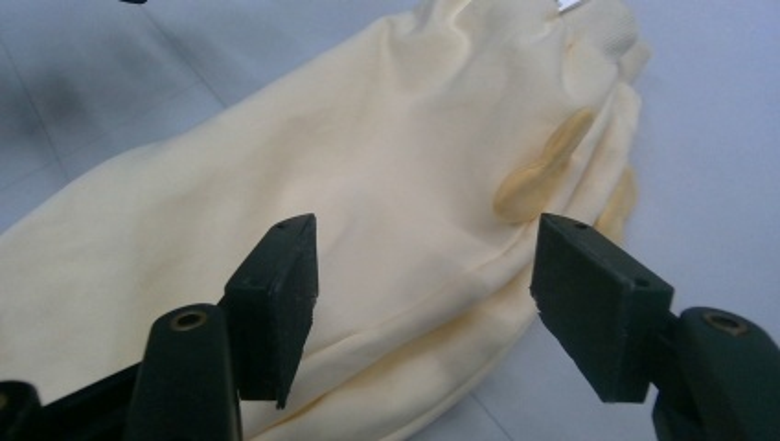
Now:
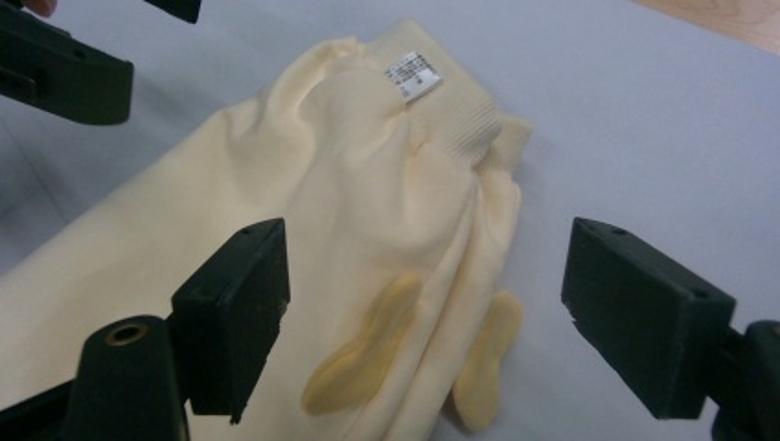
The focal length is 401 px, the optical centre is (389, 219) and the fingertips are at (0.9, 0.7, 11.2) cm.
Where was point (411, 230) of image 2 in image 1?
[571, 97]
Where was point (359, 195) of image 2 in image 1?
[529, 69]
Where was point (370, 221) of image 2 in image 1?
[541, 85]
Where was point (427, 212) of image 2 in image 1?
[583, 87]
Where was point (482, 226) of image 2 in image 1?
[618, 112]
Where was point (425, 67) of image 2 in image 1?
out of view
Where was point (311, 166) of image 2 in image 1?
[473, 56]
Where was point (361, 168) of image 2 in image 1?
[531, 49]
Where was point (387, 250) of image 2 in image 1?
[554, 107]
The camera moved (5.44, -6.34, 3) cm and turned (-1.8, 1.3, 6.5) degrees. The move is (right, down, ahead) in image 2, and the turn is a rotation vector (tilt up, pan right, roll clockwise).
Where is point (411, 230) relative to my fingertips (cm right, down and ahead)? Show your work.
Same point in image 1: (571, 97)
Lens distortion: small
Corrected for the turn = (571, 97) rotated by (1.8, -1.3, -6.5) degrees = (546, 65)
Parallax in y = 65 - 230 = -165 px
Pixels from centre = 65 - 219 = -154 px
Depth = (focal length * move down - pixels from centre * move ahead) / parallax = (401 * (-6.34) - (-154) * 3) / (-165) = (-2542.34 - (-462)) / (-165) = -2080.34 / (-165) = 12.6 cm
Right of the camera = (x - centre x) * depth / focal length = (411 - 389) * 12.6 / 401 = 0.7 cm
Down from the camera = (y - centre y) * depth / focal length = (230 - 219) * 12.6 / 401 = 0.3 cm
Offset = (right, down, depth) - fingertips = (0.7, 0.3, 12.6) - (0.9, 0.7, 11.2) = (-0.2, -0.4, 1.4) cm
Between the fingers? maybe
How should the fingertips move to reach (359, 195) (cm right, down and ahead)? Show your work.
Same point in image 1: (529, 69)
Lens distortion: small
Corrected for the turn = (529, 69) rotated by (1.8, -1.3, -6.5) degrees = (502, 41)
Parallax in y = 41 - 195 = -154 px
Pixels from centre = 41 - 219 = -178 px
Depth = (focal length * move down - pixels from centre * move ahead) / parallax = (401 * (-6.34) - (-178) * 3) / (-154) = (-2542.34 - (-534)) / (-154) = -2008.34 / (-154) = 13.0 cm
Right of the camera = (x - centre x) * depth / focal length = (359 - 389) * 13.0 / 401 = -1.0 cm
Down from the camera = (y - centre y) * depth / focal length = (195 - 219) * 13.0 / 401 = -0.8 cm
Offset = (right, down, depth) - fingertips = (-1.0, -0.8, 13.0) - (0.9, 0.7, 11.2) = (-1.9, -1.5, 1.8) cm
Between the fingers? no
